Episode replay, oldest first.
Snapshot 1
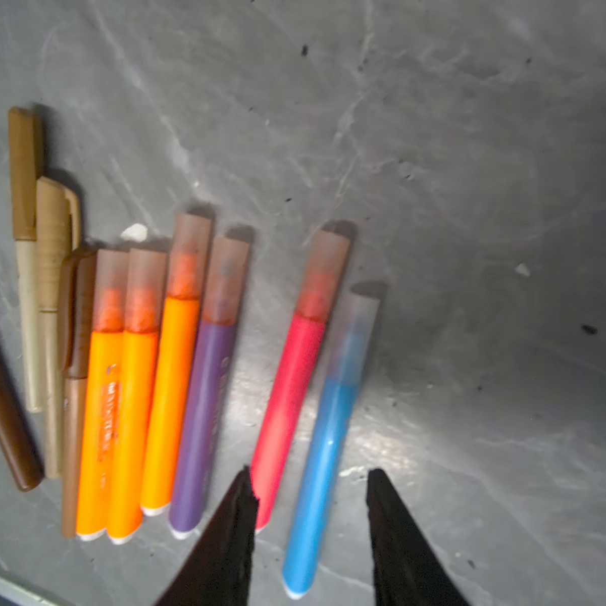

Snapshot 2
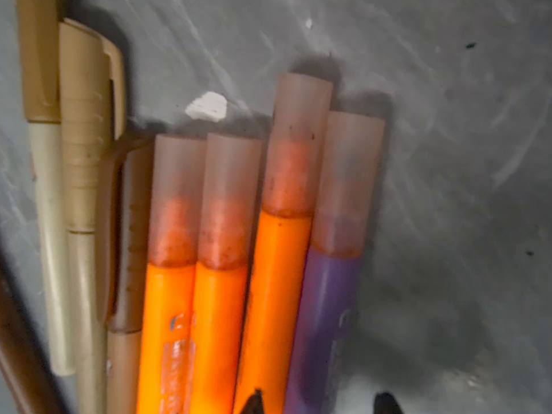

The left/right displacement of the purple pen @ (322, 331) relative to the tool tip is 0.3 centimeters to the right.
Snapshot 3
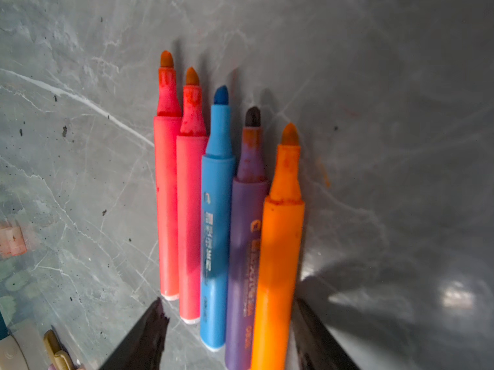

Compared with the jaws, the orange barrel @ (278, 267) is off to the right.
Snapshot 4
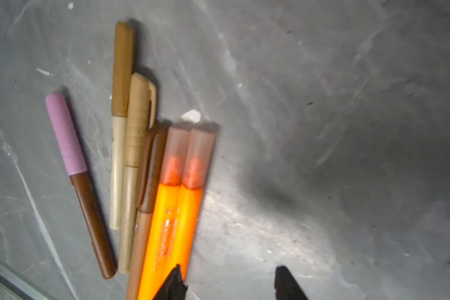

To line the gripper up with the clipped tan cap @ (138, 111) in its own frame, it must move 4.1 centimeters up.
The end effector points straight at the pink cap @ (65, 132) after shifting 11.8 centimeters to the left and 2.3 centimeters up.
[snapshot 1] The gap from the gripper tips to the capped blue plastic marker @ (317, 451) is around 5.6 centimeters.
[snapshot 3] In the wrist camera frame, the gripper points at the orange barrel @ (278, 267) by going up.
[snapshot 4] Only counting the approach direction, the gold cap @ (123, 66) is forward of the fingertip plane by 9.1 centimeters.
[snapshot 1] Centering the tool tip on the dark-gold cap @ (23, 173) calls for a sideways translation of 12.7 centimeters to the left.
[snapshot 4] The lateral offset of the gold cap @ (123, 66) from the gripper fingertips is 6.5 centimeters to the left.
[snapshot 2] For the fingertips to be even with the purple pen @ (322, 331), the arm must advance 1.7 centimeters.
